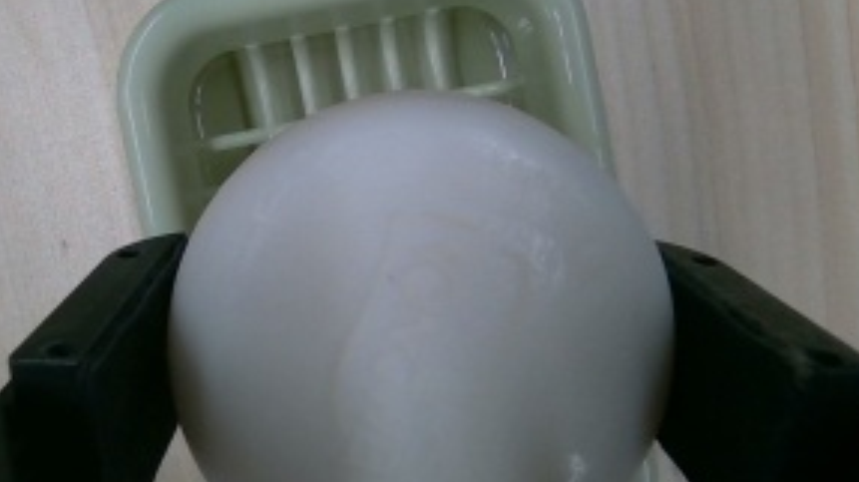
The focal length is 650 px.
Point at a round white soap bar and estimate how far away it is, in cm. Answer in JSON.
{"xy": [423, 315], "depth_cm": 7.1}
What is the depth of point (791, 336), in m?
0.067
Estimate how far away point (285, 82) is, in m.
0.129
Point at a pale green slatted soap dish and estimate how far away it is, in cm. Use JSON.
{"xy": [417, 10], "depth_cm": 11.8}
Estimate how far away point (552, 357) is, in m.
0.073
